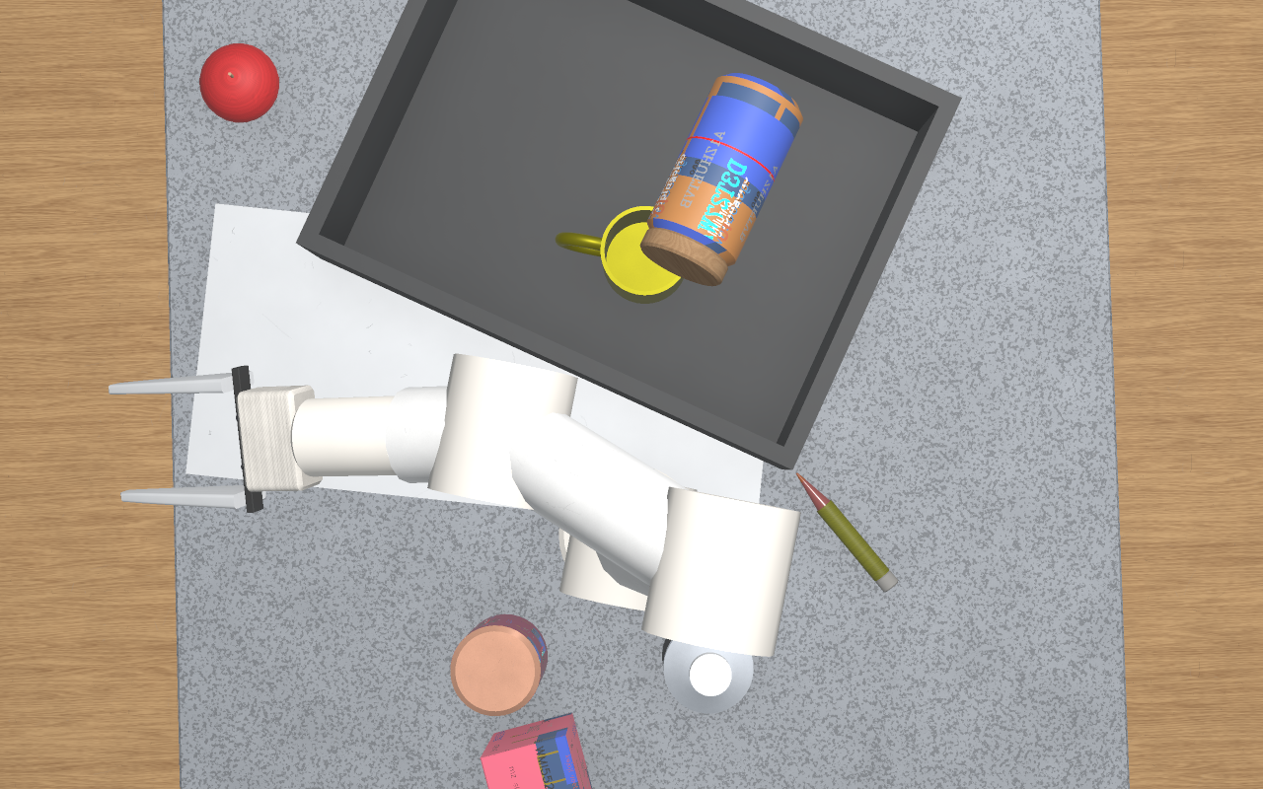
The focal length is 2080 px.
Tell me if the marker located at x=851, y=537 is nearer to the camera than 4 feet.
no
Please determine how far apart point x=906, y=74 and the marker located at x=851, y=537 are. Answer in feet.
1.2 feet
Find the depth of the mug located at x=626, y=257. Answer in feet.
5.4 feet
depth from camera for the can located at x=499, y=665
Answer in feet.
5.0 feet
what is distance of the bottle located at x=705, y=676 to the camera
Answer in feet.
4.8 feet
